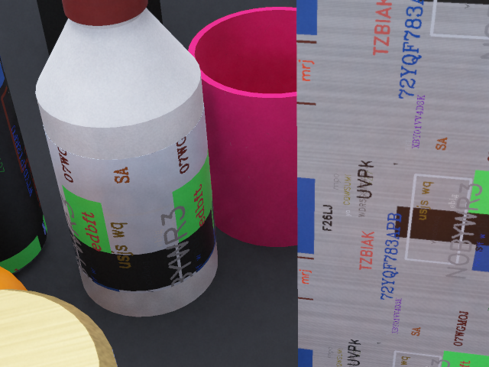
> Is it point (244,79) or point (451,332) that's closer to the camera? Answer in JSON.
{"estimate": "point (451,332)"}
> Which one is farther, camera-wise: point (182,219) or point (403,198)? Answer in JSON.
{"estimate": "point (182,219)"}
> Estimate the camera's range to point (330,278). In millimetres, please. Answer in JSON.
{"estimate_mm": 227}
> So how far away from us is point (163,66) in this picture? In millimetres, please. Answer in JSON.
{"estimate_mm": 297}
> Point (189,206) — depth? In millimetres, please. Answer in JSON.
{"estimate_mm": 331}
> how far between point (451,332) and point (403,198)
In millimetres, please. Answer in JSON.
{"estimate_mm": 51}
